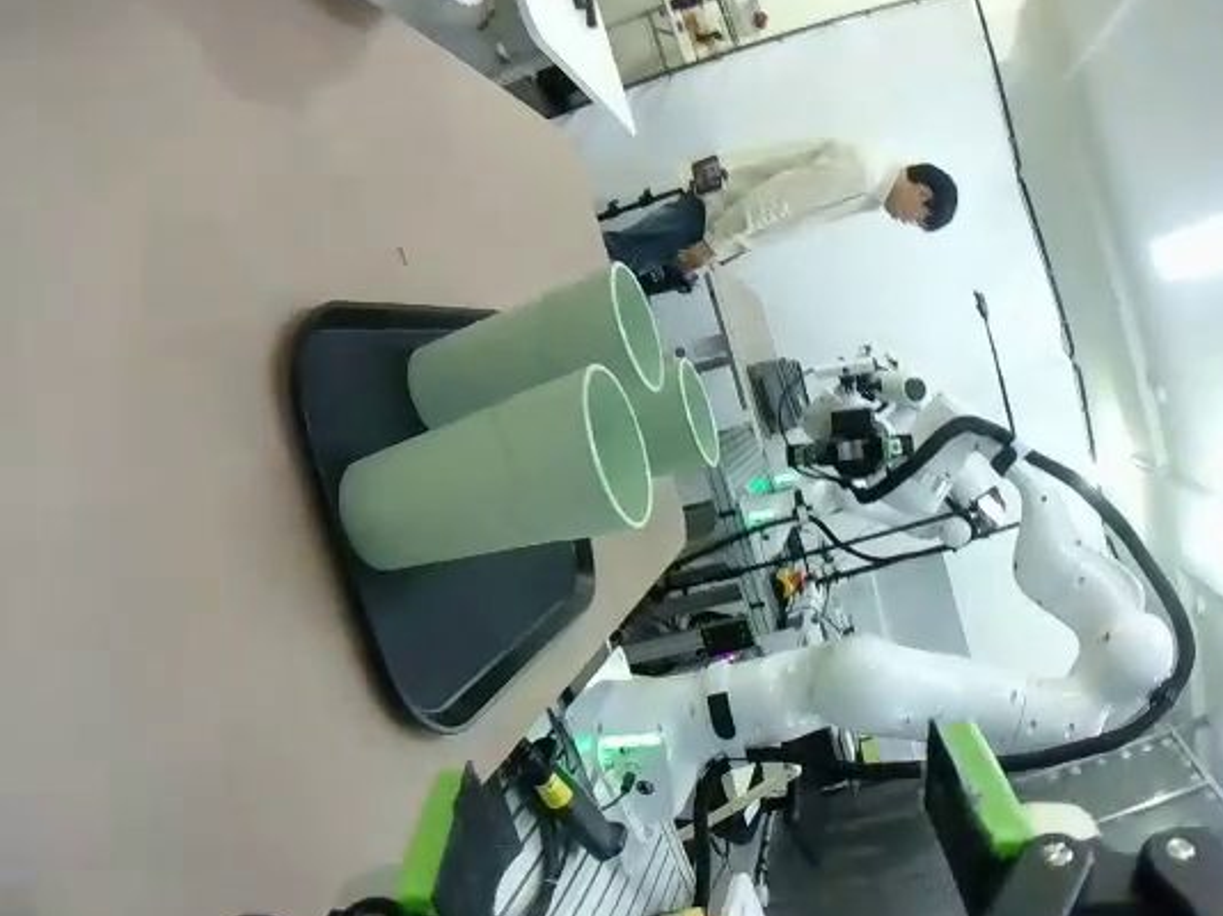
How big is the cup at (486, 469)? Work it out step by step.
Real span ≈ 16.9 cm
Edges: (339, 495), (641, 442)
Span in the image = √((641 - 339)² + (495 - 442)²) = 307 px
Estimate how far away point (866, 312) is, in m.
2.980
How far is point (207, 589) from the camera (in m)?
0.305
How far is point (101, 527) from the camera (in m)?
0.255
